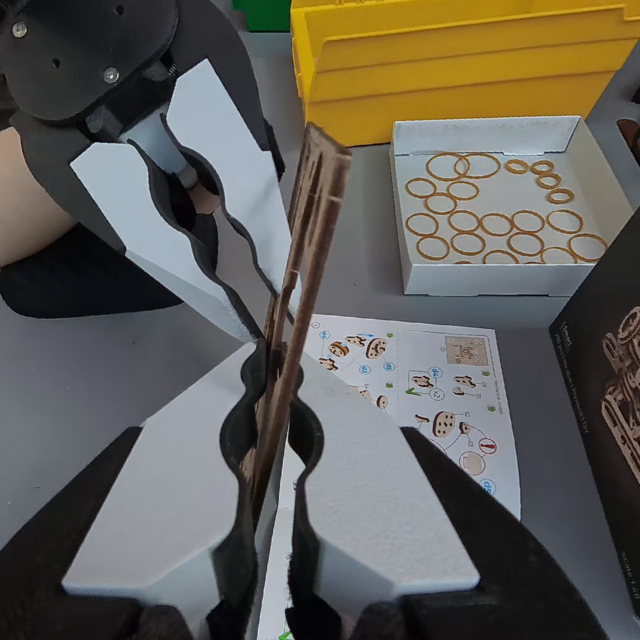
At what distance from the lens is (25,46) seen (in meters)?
0.168

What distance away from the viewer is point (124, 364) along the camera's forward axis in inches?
12.35

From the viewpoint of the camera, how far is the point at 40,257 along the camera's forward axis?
1.140 ft

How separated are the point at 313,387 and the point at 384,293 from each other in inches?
10.26

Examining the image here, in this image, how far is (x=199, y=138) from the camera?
6.50 inches

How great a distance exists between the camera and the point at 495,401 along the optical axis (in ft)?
0.957

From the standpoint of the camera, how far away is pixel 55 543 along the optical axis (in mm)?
62

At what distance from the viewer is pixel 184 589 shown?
0.195ft

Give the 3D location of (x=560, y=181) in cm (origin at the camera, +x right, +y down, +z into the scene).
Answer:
(21.8, -12.2, 44.1)

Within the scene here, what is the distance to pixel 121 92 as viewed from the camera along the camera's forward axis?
0.169 m

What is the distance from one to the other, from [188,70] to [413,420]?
8.73 inches

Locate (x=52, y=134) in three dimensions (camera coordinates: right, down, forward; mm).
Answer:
(-104, -70, 168)

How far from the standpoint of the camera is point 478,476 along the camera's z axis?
257 millimetres

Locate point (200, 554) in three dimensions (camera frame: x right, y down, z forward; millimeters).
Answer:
(-19, 37, 62)

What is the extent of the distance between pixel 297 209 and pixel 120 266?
27.1cm
